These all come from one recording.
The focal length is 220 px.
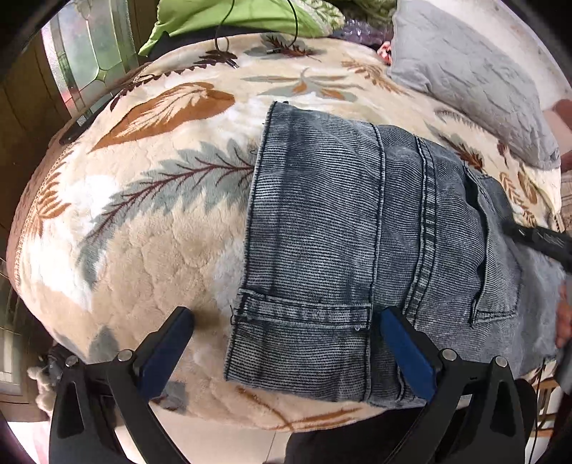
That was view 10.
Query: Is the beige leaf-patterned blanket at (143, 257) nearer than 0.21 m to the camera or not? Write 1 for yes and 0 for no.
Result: 1
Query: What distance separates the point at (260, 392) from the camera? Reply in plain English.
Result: The point at (260, 392) appears at a camera distance of 0.105 m.
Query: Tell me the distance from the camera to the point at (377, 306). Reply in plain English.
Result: Along the camera's viewing axis, the point at (377, 306) is 0.098 m out.
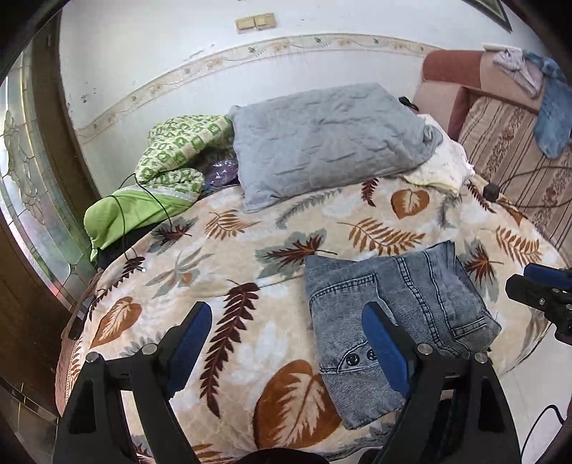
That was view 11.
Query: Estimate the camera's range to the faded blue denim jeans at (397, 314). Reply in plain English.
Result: In camera coordinates, the faded blue denim jeans at (397, 314) have a depth of 0.219 m.
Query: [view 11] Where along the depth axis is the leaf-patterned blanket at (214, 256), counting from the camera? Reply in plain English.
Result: The camera is separated from the leaf-patterned blanket at (214, 256) by 0.457 m.
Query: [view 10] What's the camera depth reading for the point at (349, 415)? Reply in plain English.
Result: The camera sees the point at (349, 415) at a depth of 0.112 m.
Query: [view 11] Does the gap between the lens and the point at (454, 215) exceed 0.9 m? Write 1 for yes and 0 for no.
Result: 0
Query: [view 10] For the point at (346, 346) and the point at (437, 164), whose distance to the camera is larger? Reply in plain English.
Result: In terms of distance to the camera, between the point at (346, 346) and the point at (437, 164) the larger belongs to the point at (437, 164).
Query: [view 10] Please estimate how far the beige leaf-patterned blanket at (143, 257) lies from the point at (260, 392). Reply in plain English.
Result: The straight-line distance between the beige leaf-patterned blanket at (143, 257) and the point at (260, 392) is 0.108 m.
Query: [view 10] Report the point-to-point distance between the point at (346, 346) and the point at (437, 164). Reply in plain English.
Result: The actual distance between the point at (346, 346) and the point at (437, 164) is close to 0.129 m.
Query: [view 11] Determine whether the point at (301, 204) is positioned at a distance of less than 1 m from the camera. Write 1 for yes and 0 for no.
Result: 1
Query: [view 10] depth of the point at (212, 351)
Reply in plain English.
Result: The camera is separated from the point at (212, 351) by 0.107 m.
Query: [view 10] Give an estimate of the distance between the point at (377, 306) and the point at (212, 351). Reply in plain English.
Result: Taking depth into account, the point at (377, 306) and the point at (212, 351) are 0.090 m apart.
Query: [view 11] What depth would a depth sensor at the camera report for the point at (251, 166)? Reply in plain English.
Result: The camera depth at the point at (251, 166) is 0.581 m.
